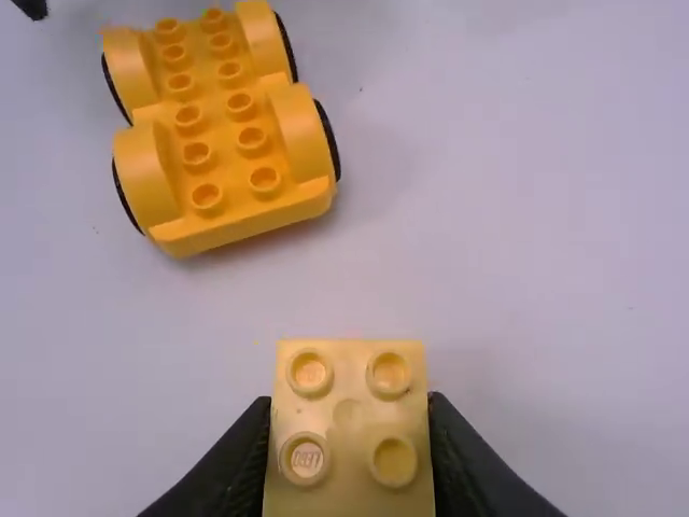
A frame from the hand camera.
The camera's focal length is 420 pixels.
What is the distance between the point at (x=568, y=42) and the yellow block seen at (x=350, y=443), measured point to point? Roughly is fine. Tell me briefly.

Around 0.18 m.

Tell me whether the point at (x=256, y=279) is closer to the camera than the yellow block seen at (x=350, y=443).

No

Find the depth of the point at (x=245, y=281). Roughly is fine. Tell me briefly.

Approximately 0.13 m.

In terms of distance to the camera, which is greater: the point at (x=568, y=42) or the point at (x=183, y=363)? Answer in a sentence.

I think the point at (x=568, y=42).

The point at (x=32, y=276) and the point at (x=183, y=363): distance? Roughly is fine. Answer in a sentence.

My estimate is 0.06 m.

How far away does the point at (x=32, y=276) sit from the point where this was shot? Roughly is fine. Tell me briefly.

Approximately 0.13 m.

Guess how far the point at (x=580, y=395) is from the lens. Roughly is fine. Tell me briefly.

0.11 m, roughly.

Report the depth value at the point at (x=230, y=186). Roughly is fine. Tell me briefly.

Maybe 0.12 m.

